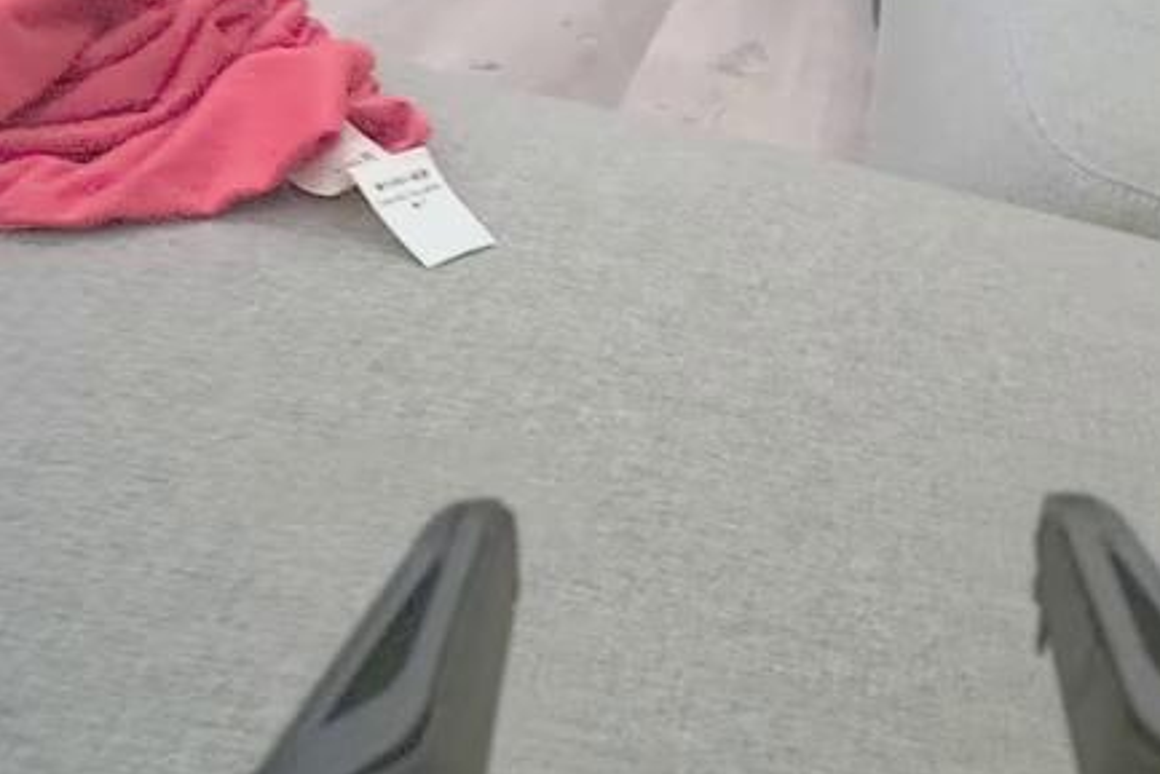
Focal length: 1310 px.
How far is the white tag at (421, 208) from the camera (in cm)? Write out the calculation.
Real size ~ 3.5 cm
Edges: (379, 150), (456, 256)
Size in pixels = sqrt((456 - 379)**2 + (256 - 150)**2) = 131 px
Depth = focal length * real size / size in pixels = 1310 * 3.5 / 131 = 35.0 cm
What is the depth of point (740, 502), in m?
0.283
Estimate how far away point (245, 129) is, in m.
0.345
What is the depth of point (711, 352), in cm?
32.8
